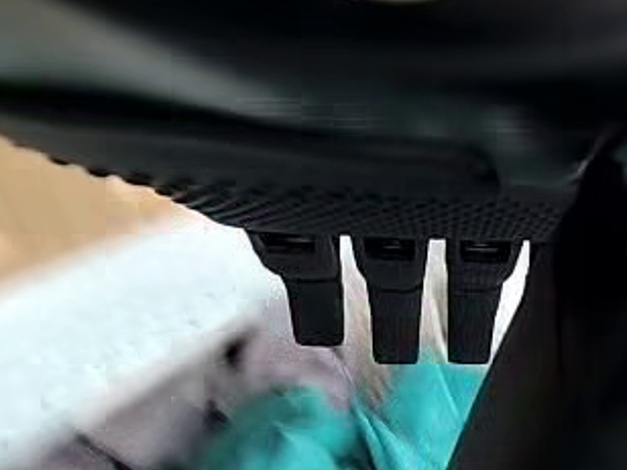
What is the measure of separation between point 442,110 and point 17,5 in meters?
0.032

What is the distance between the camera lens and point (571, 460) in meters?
0.058

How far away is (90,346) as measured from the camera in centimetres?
19.4

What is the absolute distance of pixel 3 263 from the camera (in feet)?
0.905

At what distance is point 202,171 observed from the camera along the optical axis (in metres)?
0.069

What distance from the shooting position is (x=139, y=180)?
0.248 ft

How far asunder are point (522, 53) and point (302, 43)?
0.055 feet

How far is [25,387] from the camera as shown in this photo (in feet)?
0.602

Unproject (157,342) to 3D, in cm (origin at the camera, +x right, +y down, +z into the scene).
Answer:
(-4.3, 3.1, 18.7)

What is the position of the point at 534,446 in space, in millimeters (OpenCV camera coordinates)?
(24, 23, 62)

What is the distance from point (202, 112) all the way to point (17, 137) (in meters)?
0.020

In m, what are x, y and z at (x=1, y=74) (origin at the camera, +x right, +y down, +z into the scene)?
(-0.025, -0.012, 0.062)

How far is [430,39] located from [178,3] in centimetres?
1.8

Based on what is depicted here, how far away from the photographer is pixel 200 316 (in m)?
0.194

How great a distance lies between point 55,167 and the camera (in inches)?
11.57

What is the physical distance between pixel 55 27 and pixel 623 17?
4.2cm

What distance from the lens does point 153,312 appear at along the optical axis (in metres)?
0.203

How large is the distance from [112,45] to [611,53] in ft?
0.124
